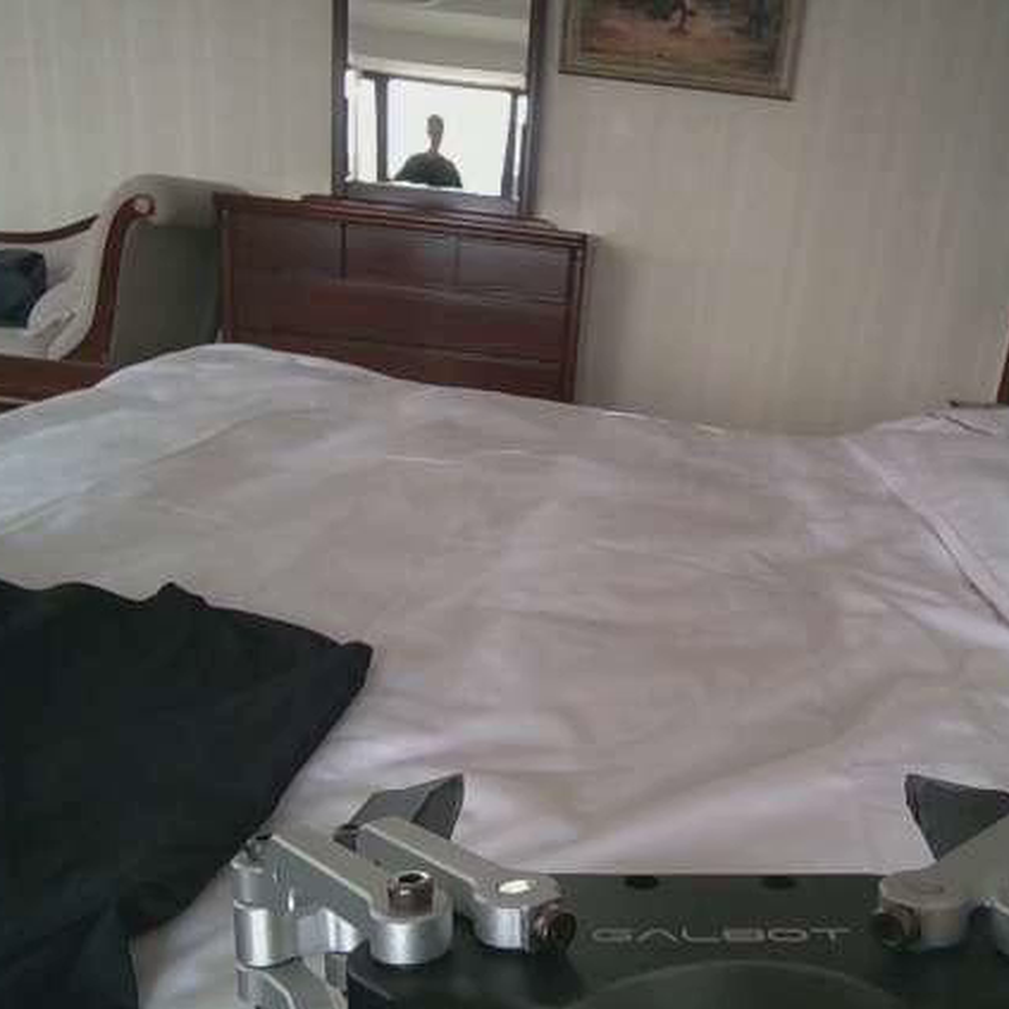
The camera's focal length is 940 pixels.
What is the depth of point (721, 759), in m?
0.57
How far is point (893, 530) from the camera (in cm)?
104.2
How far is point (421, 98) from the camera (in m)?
3.18
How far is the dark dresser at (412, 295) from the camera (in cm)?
299.7
